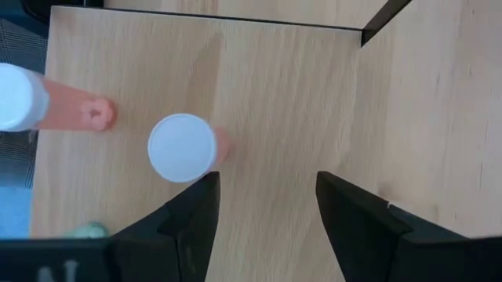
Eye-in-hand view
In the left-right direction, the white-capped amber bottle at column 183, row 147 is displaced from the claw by 3.6 cm to the left.
